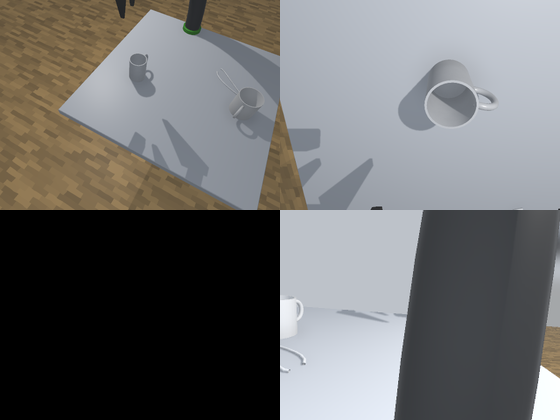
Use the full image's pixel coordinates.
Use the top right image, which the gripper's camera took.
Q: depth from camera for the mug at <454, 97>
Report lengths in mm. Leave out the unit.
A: 362
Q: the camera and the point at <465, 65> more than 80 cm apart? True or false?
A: False.
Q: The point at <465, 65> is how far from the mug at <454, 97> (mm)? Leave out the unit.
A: 56
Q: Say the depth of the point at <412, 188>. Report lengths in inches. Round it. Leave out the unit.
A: 19
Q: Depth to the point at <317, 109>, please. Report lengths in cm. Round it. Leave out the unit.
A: 40
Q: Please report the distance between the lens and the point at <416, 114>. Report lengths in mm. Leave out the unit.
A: 388
